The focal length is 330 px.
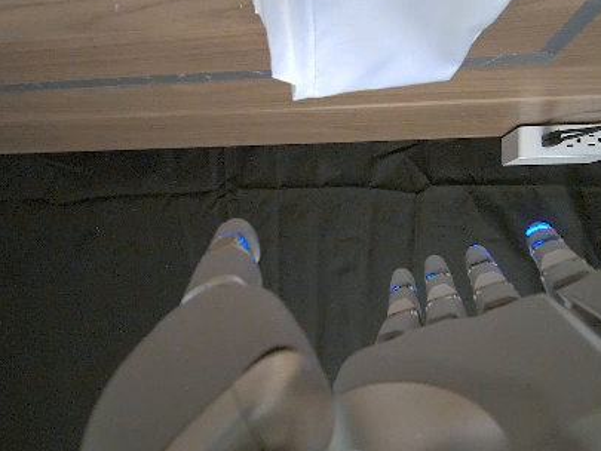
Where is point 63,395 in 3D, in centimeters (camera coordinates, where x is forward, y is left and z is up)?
(90.5, 56.5, -38.3)

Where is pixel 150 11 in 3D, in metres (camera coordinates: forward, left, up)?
(0.243, 0.096, 0.131)

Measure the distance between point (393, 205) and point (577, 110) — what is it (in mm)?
334

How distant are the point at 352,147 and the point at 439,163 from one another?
0.18 meters

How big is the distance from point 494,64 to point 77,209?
84.2cm

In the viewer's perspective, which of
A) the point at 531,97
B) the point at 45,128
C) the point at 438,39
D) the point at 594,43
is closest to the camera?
the point at 438,39

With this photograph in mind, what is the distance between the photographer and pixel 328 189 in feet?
2.22

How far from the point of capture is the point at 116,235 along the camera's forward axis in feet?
2.62

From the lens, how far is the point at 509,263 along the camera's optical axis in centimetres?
61.1

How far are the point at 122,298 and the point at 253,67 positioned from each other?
2.241ft

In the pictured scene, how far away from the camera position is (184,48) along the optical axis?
0.29m

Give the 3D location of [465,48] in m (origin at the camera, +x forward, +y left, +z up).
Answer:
(0.190, -0.101, 0.100)

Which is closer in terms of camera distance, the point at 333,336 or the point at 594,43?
the point at 594,43

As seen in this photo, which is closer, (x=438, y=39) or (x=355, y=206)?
(x=438, y=39)

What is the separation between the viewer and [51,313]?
0.88 metres

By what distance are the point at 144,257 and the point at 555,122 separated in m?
0.82

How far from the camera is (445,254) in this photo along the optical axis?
640mm

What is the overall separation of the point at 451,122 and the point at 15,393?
1160 mm

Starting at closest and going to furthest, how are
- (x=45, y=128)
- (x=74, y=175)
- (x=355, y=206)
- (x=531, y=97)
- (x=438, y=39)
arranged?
(x=438, y=39), (x=531, y=97), (x=45, y=128), (x=355, y=206), (x=74, y=175)

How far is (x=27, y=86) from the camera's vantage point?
38.3 centimetres

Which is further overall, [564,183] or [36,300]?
[36,300]

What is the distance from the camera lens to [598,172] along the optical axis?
0.55 meters

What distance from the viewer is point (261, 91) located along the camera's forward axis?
0.36m
